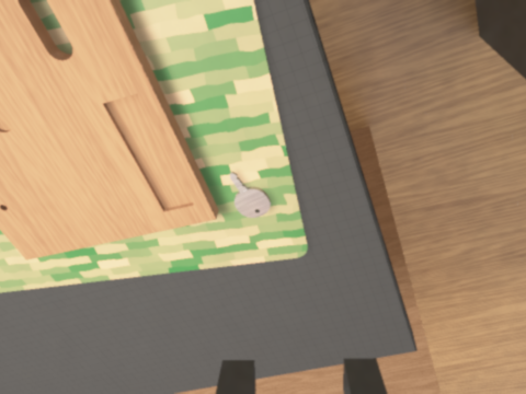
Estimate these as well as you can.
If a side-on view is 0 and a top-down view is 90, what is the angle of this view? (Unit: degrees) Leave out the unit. 54
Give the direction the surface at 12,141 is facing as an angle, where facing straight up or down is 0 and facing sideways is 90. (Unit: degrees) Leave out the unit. 0
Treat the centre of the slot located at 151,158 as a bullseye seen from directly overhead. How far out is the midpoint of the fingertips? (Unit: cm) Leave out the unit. 10.9
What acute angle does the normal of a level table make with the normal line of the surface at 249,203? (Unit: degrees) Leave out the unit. 1
